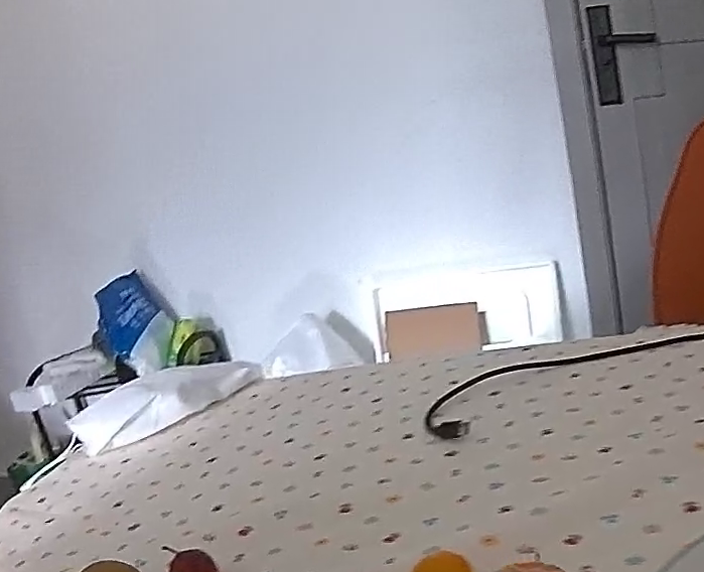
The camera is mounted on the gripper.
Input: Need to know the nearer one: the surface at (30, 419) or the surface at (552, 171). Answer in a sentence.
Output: Comparing how far the surface at (30, 419) and the surface at (552, 171) are from the camera, the nearer is the surface at (552, 171).
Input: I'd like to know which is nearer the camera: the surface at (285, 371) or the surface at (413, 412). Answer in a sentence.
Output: Looking at the surface at (285, 371) and the surface at (413, 412), what sits nearer the lens is the surface at (413, 412).
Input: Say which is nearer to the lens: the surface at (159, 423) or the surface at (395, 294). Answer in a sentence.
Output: Comparing the surface at (159, 423) and the surface at (395, 294), the smaller distance from the camera belongs to the surface at (159, 423).
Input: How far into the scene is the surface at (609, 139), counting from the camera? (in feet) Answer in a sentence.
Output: In this image, the depth of the surface at (609, 139) is roughly 5.3 ft.
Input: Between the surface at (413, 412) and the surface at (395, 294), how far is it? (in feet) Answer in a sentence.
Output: A straight line from the surface at (395, 294) to the surface at (413, 412) would be 4.6 ft long.
